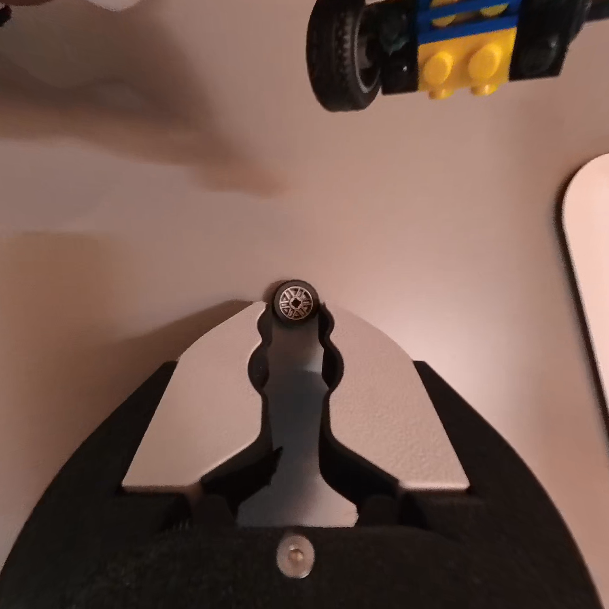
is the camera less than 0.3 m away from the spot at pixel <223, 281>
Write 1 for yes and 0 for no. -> 1
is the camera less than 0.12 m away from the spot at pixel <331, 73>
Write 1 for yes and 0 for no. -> 1
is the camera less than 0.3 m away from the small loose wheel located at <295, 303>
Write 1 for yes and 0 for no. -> 1
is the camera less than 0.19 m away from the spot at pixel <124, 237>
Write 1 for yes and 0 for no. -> 1
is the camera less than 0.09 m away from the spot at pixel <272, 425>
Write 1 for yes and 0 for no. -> 0
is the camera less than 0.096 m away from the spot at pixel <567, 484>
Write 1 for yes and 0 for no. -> 0
